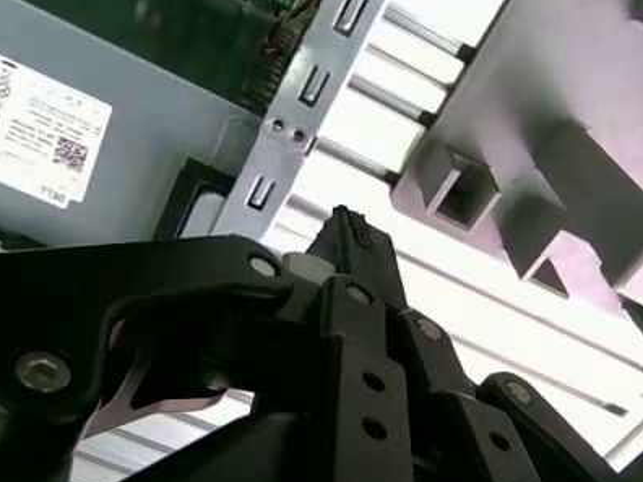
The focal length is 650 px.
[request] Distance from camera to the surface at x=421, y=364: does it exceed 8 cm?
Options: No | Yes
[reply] Yes
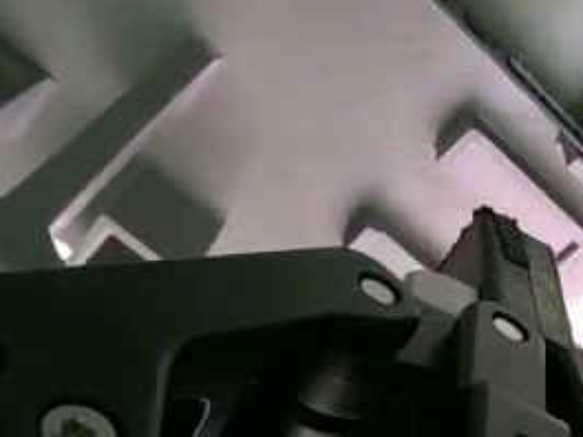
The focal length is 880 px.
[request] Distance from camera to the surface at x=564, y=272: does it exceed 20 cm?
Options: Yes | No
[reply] Yes
